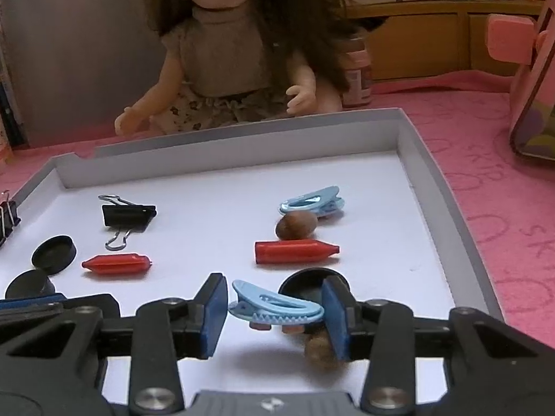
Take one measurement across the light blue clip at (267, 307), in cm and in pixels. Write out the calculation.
Actual span ≈ 2.5 cm
Edge pixels: (238, 299), (314, 322)
Span in pixels = sqrt((314 - 238)^2 + (322 - 299)^2) = 79 px
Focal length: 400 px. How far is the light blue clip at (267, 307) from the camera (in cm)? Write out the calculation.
Depth = focal length * actual span / span in pixels = 400 * 2.5 / 79 = 12.7 cm
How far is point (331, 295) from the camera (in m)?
0.12
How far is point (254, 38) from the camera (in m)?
0.33
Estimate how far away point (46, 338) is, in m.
0.07
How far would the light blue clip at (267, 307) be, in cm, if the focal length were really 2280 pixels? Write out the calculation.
Depth = focal length * actual span / span in pixels = 2280 * 2.5 / 79 = 72.2 cm
